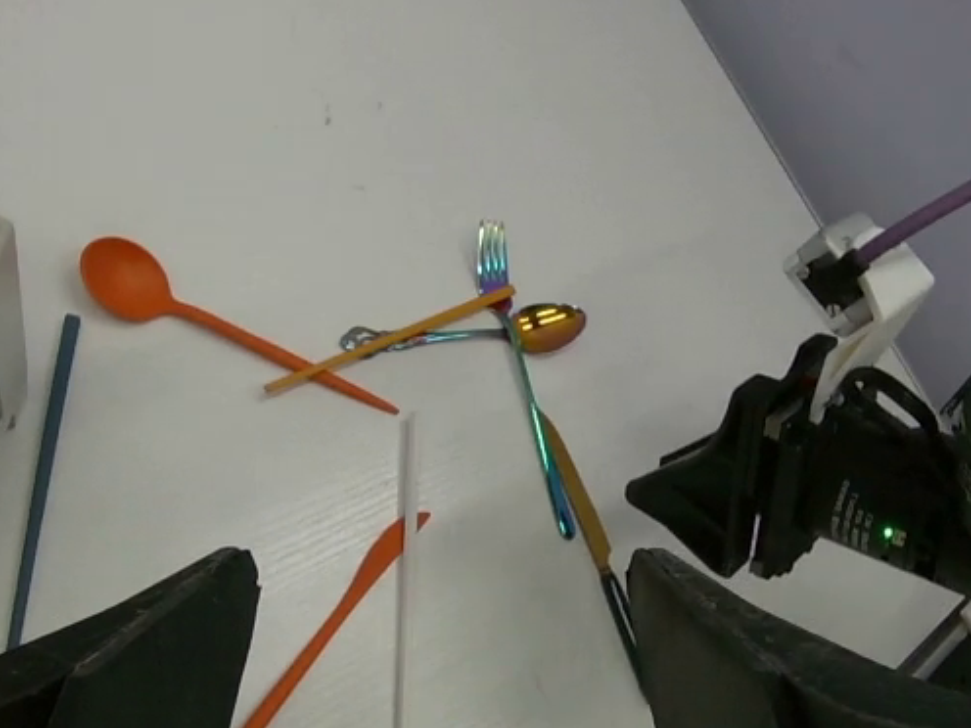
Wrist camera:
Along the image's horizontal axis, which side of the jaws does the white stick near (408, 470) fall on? left
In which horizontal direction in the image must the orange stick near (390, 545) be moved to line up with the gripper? right
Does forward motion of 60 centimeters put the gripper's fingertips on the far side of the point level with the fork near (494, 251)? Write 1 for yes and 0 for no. 1
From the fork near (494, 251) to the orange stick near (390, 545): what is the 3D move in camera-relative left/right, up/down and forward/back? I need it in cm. 5.8 centimeters left, 18.4 centimeters down, 9.9 centimeters back
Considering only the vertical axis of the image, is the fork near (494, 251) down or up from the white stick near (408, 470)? up
